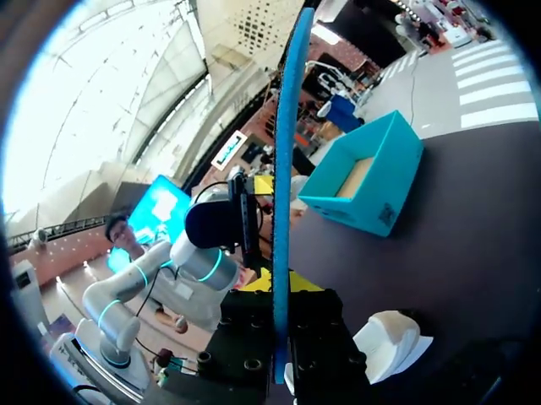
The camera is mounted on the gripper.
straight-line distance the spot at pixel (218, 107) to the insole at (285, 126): 703cm.
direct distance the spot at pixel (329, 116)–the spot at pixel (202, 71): 492cm.
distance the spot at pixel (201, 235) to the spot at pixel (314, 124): 614cm.
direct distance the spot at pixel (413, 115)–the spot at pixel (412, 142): 225cm.
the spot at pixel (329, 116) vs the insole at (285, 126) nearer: The insole at (285, 126).
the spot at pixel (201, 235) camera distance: 23cm.
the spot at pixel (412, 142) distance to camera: 35cm.
